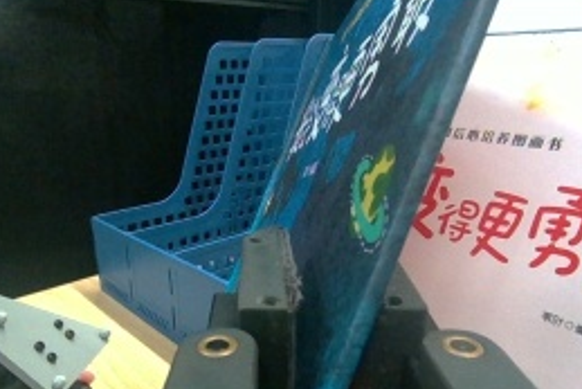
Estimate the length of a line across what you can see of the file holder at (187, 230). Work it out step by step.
Actual size ≈ 35.3 cm
Opposite edges: (128, 306), (292, 38)
Size in pixels = sqrt((292 - 128)^2 + (306 - 38)^2) = 314 px
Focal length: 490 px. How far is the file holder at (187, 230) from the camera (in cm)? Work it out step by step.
Distance = focal length * actual size / size in pixels = 490 * 35.3 / 314 = 55.1 cm
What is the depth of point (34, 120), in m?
1.156
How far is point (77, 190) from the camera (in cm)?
126.4
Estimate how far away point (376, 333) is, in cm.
7.9
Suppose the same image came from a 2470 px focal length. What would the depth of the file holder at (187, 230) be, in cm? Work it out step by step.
Distance = focal length * actual size / size in pixels = 2470 * 35.3 / 314 = 277.7 cm
